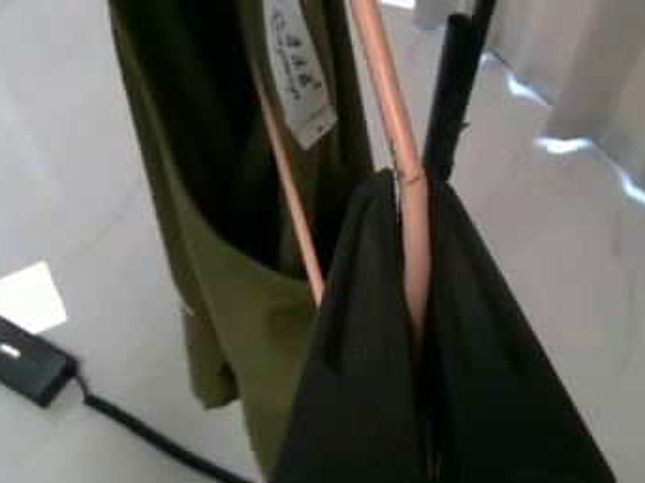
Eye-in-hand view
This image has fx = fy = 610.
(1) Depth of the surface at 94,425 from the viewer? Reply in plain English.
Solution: The surface at 94,425 appears at a camera distance of 1.110 m.
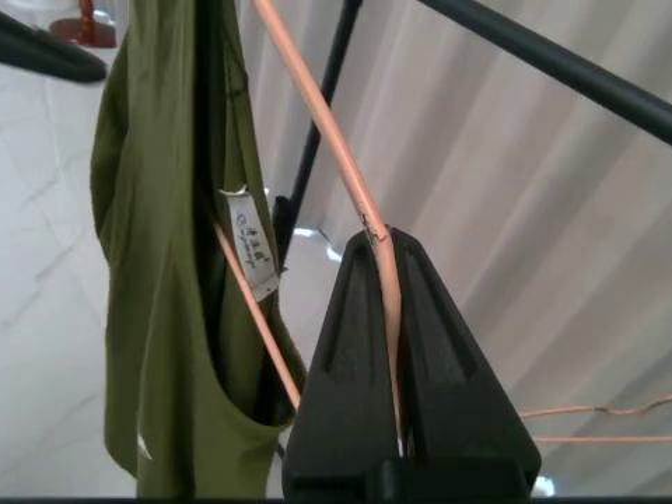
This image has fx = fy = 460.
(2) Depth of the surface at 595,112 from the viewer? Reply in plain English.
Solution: The surface at 595,112 appears at a camera distance of 0.983 m.
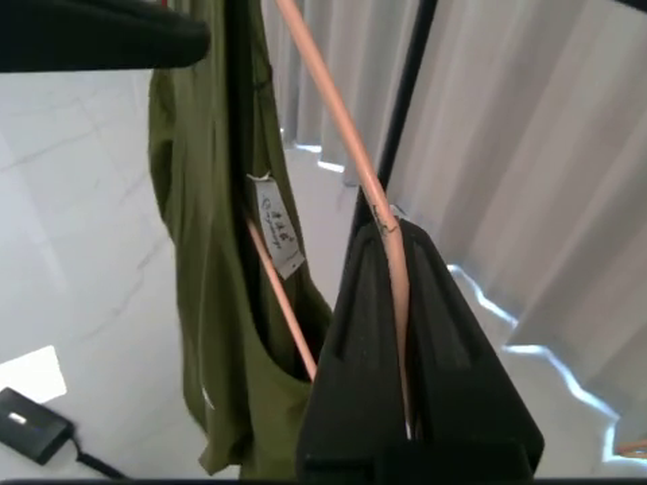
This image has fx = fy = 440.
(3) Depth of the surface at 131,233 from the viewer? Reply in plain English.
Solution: The surface at 131,233 appears at a camera distance of 1.560 m.
